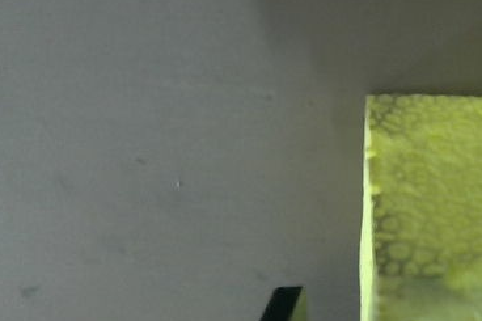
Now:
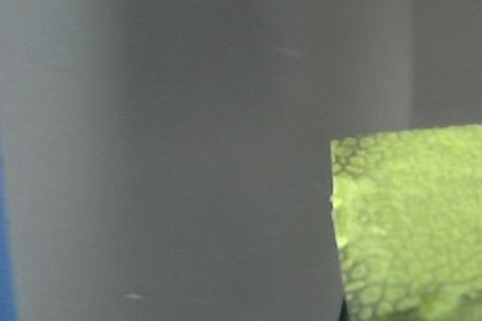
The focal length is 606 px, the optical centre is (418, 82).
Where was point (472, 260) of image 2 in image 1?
moved
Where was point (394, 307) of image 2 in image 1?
moved
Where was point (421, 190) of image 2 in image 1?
moved
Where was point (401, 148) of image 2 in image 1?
moved
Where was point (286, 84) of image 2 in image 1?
out of view
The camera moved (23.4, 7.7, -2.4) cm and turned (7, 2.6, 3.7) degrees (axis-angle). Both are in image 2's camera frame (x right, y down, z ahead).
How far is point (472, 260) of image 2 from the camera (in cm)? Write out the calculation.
Same point in image 1: it moved, so can't triangulate
Depth ≈ 13.7 cm
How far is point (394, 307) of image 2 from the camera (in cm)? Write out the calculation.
Same point in image 1: it moved, so can't triangulate
Depth ≈ 12.8 cm
